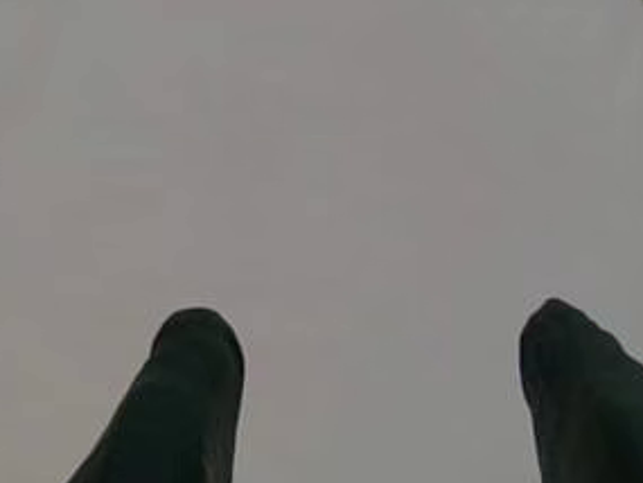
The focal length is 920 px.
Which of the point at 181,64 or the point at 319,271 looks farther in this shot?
the point at 181,64

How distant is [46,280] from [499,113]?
24.6 cm

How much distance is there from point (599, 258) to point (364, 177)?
0.109 metres

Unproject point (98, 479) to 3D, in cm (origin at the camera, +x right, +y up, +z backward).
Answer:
(-1.8, -1.9, -7.3)

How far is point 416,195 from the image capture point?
0.409m

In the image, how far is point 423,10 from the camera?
1.749 ft

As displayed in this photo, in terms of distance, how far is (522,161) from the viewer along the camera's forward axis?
1.444 feet

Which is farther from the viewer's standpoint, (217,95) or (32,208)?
(217,95)

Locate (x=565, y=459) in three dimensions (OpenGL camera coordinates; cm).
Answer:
(2.3, -2.0, -8.6)

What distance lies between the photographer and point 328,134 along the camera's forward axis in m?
0.432

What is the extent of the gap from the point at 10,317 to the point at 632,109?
13.28 inches

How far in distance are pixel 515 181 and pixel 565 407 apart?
1.147 feet

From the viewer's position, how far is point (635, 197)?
434 millimetres

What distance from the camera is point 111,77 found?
436 mm

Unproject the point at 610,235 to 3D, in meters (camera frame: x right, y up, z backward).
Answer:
(0.130, 0.003, -0.412)

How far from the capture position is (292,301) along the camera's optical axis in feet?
1.157

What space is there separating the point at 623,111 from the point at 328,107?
0.534 feet

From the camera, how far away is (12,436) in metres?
0.291

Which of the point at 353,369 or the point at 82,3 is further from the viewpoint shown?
the point at 82,3

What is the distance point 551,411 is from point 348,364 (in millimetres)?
244

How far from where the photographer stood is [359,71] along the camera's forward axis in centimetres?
47.4

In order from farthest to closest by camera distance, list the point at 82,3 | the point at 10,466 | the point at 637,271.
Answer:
the point at 82,3, the point at 637,271, the point at 10,466

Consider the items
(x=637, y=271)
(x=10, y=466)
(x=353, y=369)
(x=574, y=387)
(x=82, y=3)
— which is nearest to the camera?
(x=574, y=387)
